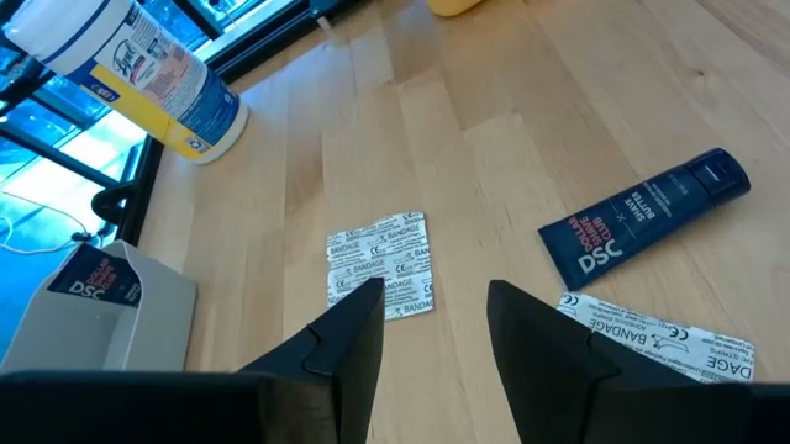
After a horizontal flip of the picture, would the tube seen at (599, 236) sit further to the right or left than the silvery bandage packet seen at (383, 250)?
left
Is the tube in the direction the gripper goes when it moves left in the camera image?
no
